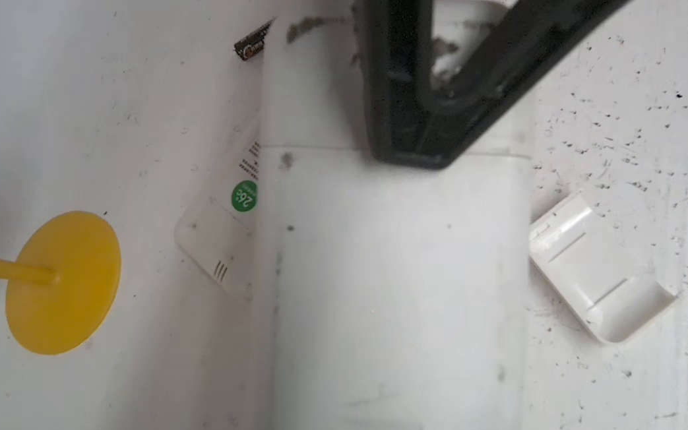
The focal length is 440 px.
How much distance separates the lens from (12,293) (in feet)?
0.882

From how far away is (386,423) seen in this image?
0.279 ft

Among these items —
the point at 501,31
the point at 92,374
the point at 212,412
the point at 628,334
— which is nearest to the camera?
the point at 501,31

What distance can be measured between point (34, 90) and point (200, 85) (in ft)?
0.422

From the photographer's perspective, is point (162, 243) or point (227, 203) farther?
point (162, 243)

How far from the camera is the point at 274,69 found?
0.093m

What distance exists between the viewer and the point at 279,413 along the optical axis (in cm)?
8.9

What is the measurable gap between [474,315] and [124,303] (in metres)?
0.218

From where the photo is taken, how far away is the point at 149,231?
0.256 m

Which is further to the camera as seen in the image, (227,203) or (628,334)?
(227,203)

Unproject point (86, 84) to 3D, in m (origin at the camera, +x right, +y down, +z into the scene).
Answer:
(-0.166, -0.079, 0.301)

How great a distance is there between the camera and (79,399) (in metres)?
0.241

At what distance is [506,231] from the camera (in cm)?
8.6

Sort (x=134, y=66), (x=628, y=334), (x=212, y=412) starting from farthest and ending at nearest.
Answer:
(x=134, y=66) → (x=212, y=412) → (x=628, y=334)

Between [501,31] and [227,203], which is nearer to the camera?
[501,31]

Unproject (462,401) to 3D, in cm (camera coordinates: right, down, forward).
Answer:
(2.3, 3.3, 8.4)

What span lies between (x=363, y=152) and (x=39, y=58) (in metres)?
0.327

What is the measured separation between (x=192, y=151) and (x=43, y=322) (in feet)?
0.386

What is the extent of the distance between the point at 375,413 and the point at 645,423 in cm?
14.0

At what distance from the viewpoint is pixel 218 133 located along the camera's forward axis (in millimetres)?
259

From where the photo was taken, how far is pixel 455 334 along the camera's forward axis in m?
0.085

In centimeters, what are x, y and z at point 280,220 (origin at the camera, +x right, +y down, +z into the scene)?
(-1.2, 0.1, 9.0)
